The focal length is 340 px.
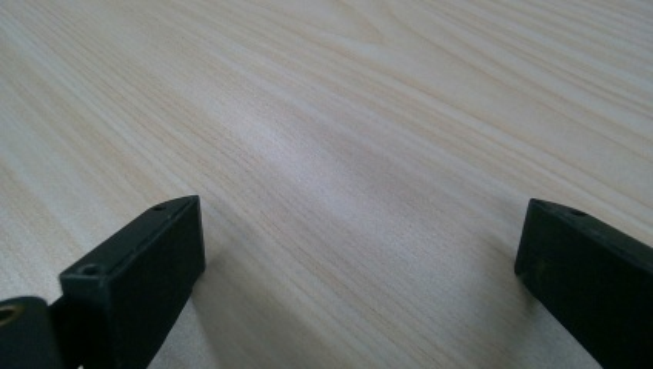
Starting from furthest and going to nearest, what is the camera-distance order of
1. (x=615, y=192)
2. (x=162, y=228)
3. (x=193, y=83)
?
1. (x=193, y=83)
2. (x=615, y=192)
3. (x=162, y=228)

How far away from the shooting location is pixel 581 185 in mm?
110

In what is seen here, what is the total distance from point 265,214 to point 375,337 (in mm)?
48

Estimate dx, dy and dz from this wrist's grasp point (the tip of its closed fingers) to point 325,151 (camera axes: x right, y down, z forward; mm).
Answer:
(-9, -18, 3)

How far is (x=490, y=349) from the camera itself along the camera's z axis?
0.087 meters

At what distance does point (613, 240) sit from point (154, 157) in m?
0.126

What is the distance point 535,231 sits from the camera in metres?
0.078

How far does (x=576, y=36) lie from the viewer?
0.143 metres

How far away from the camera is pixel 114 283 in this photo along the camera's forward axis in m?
0.051

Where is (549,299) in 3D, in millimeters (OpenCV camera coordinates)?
(50, 26, 75)

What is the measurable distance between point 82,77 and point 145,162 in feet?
0.175

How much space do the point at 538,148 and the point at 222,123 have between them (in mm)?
112

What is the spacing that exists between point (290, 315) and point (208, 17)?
0.432ft

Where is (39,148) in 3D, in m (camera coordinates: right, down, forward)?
(-0.101, -0.013, 0.117)

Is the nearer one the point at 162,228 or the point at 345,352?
the point at 162,228

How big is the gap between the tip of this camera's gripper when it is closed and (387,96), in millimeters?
45

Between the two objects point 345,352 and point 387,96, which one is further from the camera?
point 387,96

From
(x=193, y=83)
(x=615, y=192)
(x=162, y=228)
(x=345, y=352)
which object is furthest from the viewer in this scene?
(x=193, y=83)

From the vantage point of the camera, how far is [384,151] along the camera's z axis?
11.6cm

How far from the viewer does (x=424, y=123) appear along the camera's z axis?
0.398ft

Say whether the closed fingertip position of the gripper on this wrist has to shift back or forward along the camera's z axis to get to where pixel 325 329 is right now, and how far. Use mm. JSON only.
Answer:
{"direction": "back", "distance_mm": 22}

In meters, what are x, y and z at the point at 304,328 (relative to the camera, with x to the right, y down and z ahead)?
(-0.006, 0.039, 0.090)

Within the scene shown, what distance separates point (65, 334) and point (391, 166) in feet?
0.303

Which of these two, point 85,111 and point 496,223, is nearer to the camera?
point 496,223

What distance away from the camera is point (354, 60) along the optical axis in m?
0.136

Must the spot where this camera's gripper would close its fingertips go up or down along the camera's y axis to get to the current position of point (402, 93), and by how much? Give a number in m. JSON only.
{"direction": "up", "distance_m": 0.042}

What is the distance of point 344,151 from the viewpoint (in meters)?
0.116
